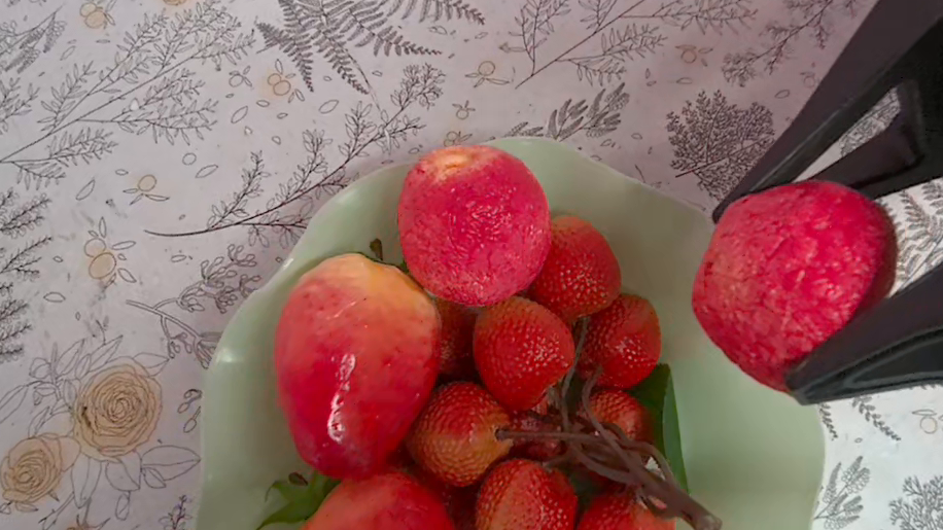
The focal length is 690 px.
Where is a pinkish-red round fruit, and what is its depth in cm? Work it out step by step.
Pixel: (468, 202)
Endpoints: (398, 229), (549, 222)
Size in the image = √((549 - 398)² + (229 - 222)²) = 151 px
Actual size ≈ 5.2 cm
Depth = focal length · actual size / size in the image = 690 · 5.2 / 151 = 23.8 cm
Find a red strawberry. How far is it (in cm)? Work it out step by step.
Pixel: (524, 519)
Endpoints: (476, 513), (572, 529)
Size in the image = √((572 - 476)² + (529 - 513)²) = 97 px
Actual size ≈ 3.3 cm
Depth = focal length · actual size / size in the image = 690 · 3.3 / 97 = 23.5 cm
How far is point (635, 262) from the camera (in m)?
0.29
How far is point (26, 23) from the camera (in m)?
0.36
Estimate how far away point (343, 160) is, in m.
0.34
